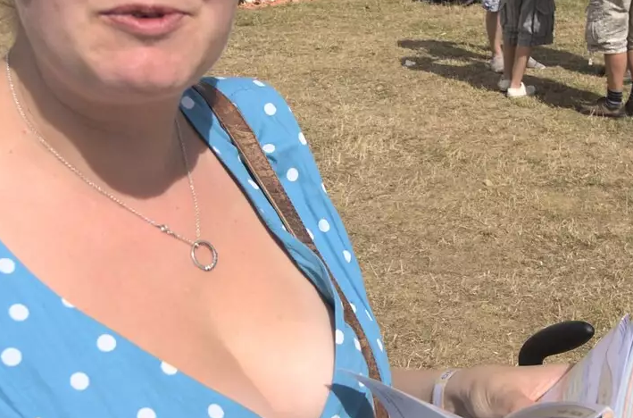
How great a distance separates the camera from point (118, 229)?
1310 mm

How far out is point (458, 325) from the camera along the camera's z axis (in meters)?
4.31

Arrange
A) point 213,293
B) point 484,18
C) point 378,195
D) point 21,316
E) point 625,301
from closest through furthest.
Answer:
point 21,316, point 213,293, point 625,301, point 378,195, point 484,18

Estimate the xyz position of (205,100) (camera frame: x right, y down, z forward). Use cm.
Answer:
(-18, -18, 164)

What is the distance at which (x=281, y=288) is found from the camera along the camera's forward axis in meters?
1.45

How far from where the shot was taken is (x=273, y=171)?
161cm

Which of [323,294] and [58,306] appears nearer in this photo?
[58,306]

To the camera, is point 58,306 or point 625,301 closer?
point 58,306

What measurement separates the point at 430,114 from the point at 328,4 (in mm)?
4773

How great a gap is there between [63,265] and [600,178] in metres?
5.04

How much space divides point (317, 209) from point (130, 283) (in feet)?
1.48

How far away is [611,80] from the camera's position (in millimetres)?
6814

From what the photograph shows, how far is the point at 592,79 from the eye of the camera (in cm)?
803

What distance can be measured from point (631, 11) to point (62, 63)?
6.12m

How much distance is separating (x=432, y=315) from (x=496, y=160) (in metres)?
2.07

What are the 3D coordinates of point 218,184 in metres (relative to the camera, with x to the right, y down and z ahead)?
(-0.15, -0.04, 1.55)

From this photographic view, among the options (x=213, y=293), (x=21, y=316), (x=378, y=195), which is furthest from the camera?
(x=378, y=195)

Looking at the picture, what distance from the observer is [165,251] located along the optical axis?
4.42 feet

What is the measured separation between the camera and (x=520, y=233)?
5.14m

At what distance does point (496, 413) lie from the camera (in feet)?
4.86

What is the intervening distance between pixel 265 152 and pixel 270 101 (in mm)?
132

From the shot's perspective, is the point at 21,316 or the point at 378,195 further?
the point at 378,195

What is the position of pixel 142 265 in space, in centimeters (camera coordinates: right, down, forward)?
(-23, 7, 129)
